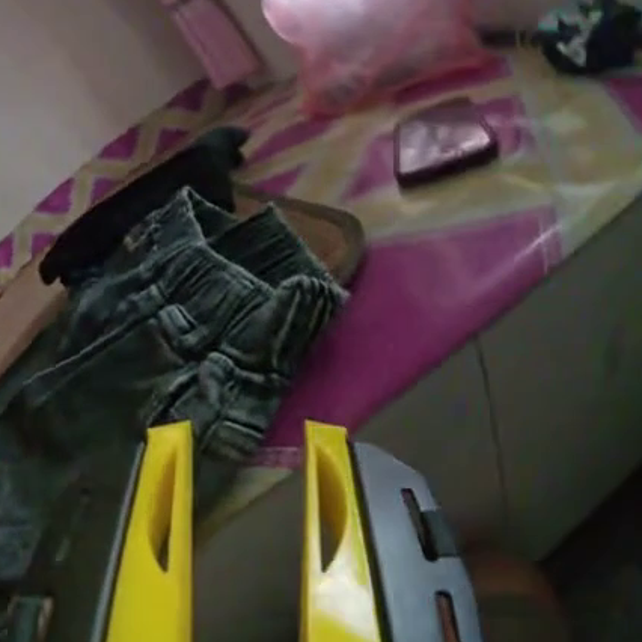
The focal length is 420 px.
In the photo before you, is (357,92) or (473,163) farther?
(357,92)

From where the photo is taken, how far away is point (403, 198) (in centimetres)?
43.5

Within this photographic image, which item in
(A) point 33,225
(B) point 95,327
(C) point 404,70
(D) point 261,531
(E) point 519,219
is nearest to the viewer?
(D) point 261,531

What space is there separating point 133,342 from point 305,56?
2.470 ft

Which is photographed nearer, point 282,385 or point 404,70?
point 282,385

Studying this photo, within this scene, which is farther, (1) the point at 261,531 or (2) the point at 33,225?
(2) the point at 33,225

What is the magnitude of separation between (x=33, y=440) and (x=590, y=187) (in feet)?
1.90

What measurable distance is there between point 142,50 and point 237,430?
2.43 m

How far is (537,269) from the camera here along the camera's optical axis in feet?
0.94

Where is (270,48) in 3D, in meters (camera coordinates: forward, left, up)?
(1.746, 0.176, 1.226)

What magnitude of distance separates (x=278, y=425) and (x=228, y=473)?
45mm

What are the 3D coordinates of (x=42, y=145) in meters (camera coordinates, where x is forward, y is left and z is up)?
(1.887, 1.385, 1.008)

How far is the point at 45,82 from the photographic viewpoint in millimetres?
1783

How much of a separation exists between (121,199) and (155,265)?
1.001 ft

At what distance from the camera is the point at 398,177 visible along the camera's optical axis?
457mm

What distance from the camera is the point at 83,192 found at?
6.718 feet

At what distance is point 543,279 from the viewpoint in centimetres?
28.4

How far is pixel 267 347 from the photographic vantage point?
27.7 centimetres

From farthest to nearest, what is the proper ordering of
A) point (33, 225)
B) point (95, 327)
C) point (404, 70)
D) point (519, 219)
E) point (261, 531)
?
point (33, 225), point (404, 70), point (95, 327), point (519, 219), point (261, 531)

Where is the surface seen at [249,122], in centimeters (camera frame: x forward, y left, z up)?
(126.4, 19.9, 61.8)

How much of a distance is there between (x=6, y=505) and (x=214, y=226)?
423 millimetres

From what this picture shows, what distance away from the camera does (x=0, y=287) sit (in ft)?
6.39

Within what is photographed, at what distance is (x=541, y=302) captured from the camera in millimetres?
291
